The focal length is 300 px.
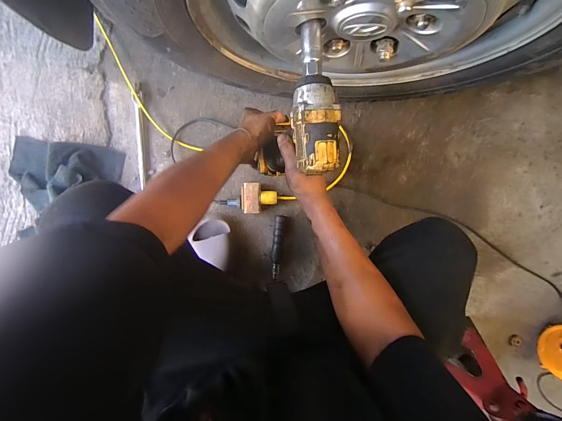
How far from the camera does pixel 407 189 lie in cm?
79.2

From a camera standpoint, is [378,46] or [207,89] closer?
[378,46]

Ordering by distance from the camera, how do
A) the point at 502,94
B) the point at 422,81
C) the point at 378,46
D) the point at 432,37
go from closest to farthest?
the point at 432,37, the point at 378,46, the point at 422,81, the point at 502,94

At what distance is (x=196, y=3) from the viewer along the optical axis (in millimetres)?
353

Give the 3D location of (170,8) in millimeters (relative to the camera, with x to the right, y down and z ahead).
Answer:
(-127, -232, 341)

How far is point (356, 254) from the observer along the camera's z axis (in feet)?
1.40

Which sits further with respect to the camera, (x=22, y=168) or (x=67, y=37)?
(x=22, y=168)

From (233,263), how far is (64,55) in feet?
2.10

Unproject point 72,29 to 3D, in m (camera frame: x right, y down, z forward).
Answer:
(-0.325, -0.281, 0.461)

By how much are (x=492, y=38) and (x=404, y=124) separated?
0.36m

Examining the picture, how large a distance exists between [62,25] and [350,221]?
684mm

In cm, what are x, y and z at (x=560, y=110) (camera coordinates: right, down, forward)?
(75.8, -27.0, 80.4)

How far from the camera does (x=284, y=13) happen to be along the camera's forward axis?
1.128ft

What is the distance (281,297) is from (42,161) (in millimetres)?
662

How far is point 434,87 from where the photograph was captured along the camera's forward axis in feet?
1.83

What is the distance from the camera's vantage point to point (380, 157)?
78.2cm

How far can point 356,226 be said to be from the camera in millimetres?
787

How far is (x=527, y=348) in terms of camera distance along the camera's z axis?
0.87 m

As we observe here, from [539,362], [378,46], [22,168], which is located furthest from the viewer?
[539,362]

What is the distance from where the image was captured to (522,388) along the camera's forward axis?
71.1cm

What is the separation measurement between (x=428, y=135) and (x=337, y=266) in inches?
21.58

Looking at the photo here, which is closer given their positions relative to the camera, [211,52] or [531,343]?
[211,52]

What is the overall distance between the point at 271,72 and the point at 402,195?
0.47m
